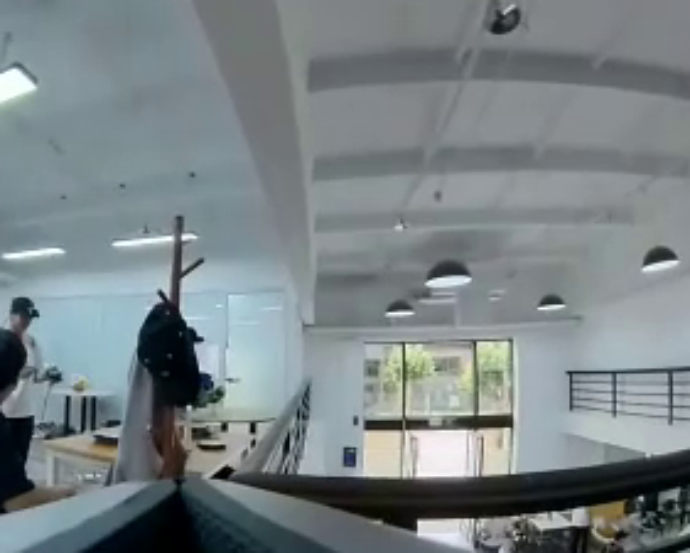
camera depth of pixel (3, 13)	5.1 feet.
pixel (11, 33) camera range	5.7 feet.
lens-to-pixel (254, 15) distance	2.9 feet.
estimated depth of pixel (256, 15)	2.9 feet.
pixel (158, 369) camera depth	2.9 feet.
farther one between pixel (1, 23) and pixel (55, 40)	Pixel (55, 40).
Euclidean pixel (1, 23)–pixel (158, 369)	9.6 feet.
